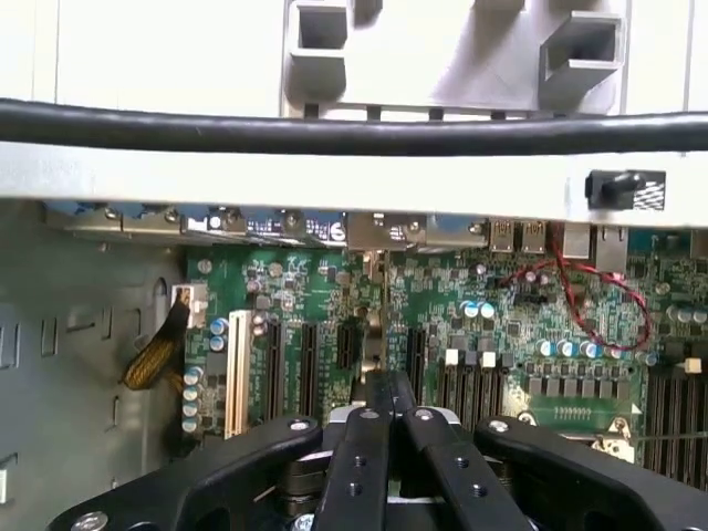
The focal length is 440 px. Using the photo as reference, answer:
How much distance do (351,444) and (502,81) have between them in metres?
0.250

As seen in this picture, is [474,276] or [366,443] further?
[474,276]

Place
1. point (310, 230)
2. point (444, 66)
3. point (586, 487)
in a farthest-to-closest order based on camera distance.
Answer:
point (444, 66), point (310, 230), point (586, 487)

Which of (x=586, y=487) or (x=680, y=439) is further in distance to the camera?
(x=680, y=439)

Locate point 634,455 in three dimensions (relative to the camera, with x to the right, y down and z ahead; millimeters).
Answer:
(167, 110, 256)

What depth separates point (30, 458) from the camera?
149mm

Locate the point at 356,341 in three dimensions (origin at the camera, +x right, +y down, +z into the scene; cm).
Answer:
(0.2, 4.1, 25.4)

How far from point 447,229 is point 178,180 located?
84 mm

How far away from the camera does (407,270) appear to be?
0.842 feet

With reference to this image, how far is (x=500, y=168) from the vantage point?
0.104m

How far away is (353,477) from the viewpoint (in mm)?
83

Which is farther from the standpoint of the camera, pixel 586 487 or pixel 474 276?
pixel 474 276

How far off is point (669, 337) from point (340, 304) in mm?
197

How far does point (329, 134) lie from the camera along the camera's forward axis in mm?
94

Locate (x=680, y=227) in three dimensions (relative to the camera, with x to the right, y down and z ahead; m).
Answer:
(0.080, -0.011, 0.106)

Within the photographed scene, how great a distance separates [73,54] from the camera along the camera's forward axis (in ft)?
0.889

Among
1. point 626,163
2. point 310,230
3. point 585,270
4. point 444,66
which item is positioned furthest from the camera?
point 444,66

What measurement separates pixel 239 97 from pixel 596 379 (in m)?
0.277

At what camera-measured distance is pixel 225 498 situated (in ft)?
0.288

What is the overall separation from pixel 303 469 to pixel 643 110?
302 millimetres

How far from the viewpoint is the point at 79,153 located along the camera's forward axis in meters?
0.102

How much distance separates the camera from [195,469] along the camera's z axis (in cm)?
8.7

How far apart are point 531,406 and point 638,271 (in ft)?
0.334
